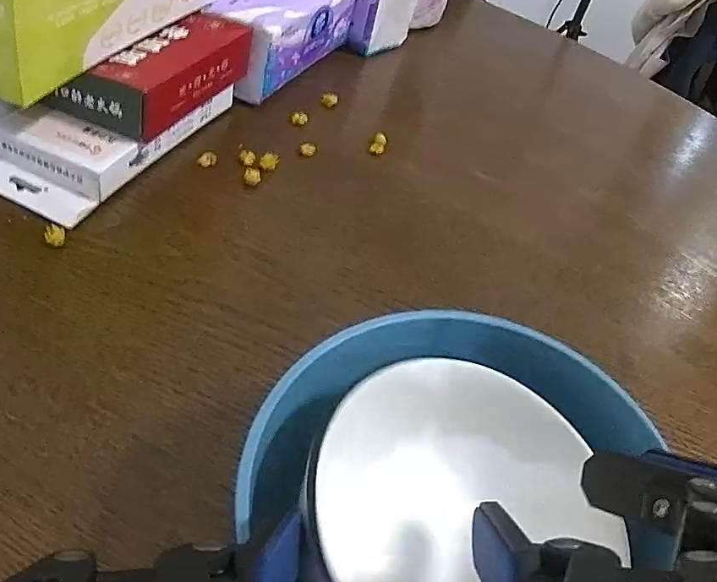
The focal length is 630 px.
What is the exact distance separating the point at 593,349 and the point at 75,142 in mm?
310

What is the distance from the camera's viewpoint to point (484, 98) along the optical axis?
50.7 cm

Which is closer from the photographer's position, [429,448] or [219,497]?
[429,448]

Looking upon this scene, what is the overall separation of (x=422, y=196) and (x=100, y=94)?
20.2 cm

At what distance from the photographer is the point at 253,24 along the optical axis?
38.1cm

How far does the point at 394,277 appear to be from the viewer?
33.5 cm

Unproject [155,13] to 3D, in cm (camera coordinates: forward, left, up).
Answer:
(34.1, 12.1, 16.8)

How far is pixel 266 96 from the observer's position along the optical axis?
418 millimetres

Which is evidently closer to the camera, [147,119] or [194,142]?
[147,119]

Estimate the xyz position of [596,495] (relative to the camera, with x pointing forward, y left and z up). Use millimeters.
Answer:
(175, -72, -61)

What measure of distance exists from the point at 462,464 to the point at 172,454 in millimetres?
121

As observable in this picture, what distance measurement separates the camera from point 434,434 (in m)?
0.182

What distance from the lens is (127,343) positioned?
0.270m

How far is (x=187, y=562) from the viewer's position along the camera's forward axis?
0.299ft

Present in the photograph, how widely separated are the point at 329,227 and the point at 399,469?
0.203 m

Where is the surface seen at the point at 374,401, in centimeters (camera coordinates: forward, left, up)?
(17.6, -0.5, -3.1)

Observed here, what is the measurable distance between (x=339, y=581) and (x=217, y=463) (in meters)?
0.117

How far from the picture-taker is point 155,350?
10.65 inches

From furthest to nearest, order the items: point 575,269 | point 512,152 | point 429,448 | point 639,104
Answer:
point 639,104 → point 512,152 → point 575,269 → point 429,448

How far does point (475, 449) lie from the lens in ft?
0.608

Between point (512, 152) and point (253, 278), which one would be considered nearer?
point (253, 278)

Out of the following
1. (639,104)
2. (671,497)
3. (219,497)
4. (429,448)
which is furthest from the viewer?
(639,104)

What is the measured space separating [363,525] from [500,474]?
0.176 ft
